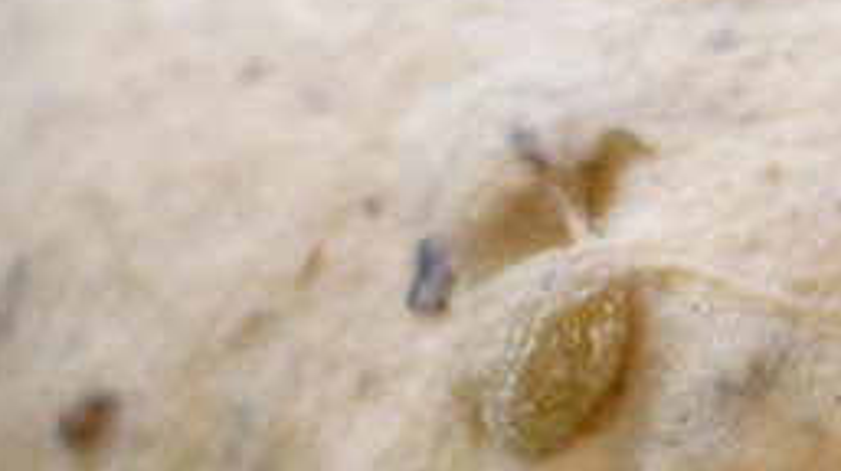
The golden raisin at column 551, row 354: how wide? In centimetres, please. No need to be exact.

1 cm

